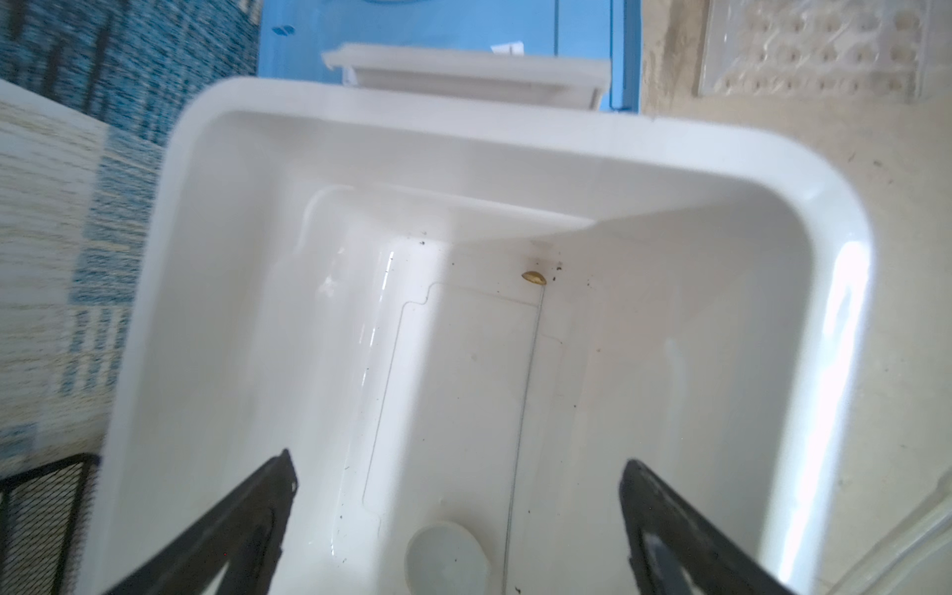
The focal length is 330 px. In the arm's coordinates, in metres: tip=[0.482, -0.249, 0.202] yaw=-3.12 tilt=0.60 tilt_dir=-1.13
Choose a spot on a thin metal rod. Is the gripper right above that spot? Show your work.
Thin metal rod: pixel (523, 411)
Where the gripper would land: (514, 373)
Gap right in the picture ~ 0.006 m
Gap up in the picture ~ -0.028 m
Picture right, in the arm's axes = (cos(yaw), sin(yaw)) = (cos(-3.12), sin(-3.12)) = (-1.000, -0.022)
Picture up, in the arm's axes = (-sin(yaw), cos(yaw)) = (0.022, -1.000)
Move = gap right * picture right + gap up * picture up = 0.006 * (-1.000, -0.022) + (-0.028) * (0.022, -1.000) = (-0.007, 0.028) m
New position = tip + move = (0.482, -0.249) + (-0.007, 0.028) = (0.475, -0.221) m
Distance to move = sqrt((-0.007)**2 + 0.028**2) = 0.029 m
Lined up (within 0.02 m)? 0.029 >= 0.02, so no
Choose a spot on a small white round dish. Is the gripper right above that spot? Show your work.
Small white round dish: pixel (447, 559)
Where the gripper would land: (514, 373)
Gap right in the picture ~ -0.052 m
Gap up in the picture ~ -0.132 m
Picture right, in the arm's axes = (cos(yaw), sin(yaw)) = (cos(-3.12), sin(-3.12)) = (-1.000, -0.022)
Picture up, in the arm's axes = (-sin(yaw), cos(yaw)) = (0.022, -1.000)
Move = gap right * picture right + gap up * picture up = -0.052 * (-1.000, -0.022) + (-0.132) * (0.022, -1.000) = (0.049, 0.133) m
New position = tip + move = (0.482, -0.249) + (0.049, 0.133) = (0.531, -0.116) m
Distance to move = sqrt(0.049**2 + 0.133**2) = 0.142 m
Lined up (within 0.02 m)? 0.142 >= 0.02, so no
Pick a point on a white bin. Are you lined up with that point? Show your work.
White bin: pixel (804, 216)
Where the gripper would land: (514, 373)
Gap right in the picture ~ 0.092 m
Gap up in the picture ~ 0.067 m
Picture right, in the arm's axes = (cos(yaw), sin(yaw)) = (cos(-3.12), sin(-3.12)) = (-1.000, -0.022)
Picture up, in the arm's axes = (-sin(yaw), cos(yaw)) = (0.022, -1.000)
Move = gap right * picture right + gap up * picture up = 0.092 * (-1.000, -0.022) + 0.067 * (0.022, -1.000) = (-0.091, -0.069) m
New position = tip + move = (0.482, -0.249) + (-0.091, -0.069) = (0.391, -0.318) m
Distance to move = sqrt((-0.091)**2 + (-0.069)**2) = 0.114 m
Lined up (within 0.02 m)? 0.114 >= 0.02, so no
